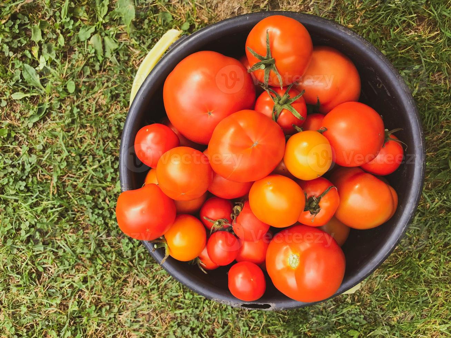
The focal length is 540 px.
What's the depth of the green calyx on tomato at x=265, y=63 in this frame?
approx. 52.7 cm

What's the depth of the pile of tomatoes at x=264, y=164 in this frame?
approx. 52.8 cm

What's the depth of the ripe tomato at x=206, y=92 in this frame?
approx. 54.7 cm

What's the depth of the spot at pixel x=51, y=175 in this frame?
approx. 73.7 cm

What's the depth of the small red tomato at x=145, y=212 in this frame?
approx. 55.1 cm

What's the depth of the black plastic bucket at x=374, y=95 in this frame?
approx. 60.2 cm

